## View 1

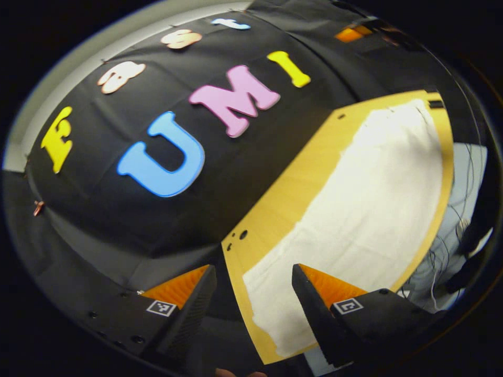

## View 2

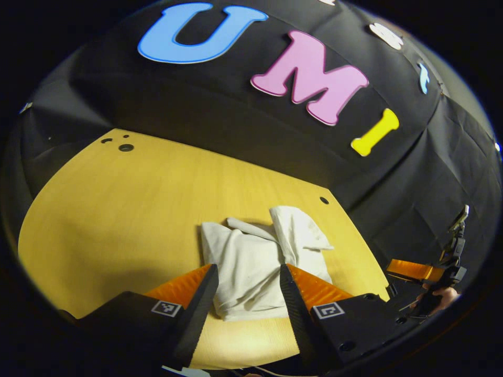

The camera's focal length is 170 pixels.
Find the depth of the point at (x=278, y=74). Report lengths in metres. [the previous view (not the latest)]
The picture puts the point at (x=278, y=74) at a depth of 0.654 metres.

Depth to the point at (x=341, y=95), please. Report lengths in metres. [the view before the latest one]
The range from the camera to the point at (x=341, y=95) is 0.794 metres.

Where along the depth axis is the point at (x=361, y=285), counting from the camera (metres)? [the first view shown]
The range from the camera to the point at (x=361, y=285) is 0.210 metres.

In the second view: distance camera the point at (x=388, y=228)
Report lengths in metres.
In camera coordinates, the point at (x=388, y=228) has a depth of 0.742 metres.

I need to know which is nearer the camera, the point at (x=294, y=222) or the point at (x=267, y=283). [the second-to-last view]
Out of the point at (x=294, y=222) and the point at (x=267, y=283), closest to the camera is the point at (x=267, y=283).

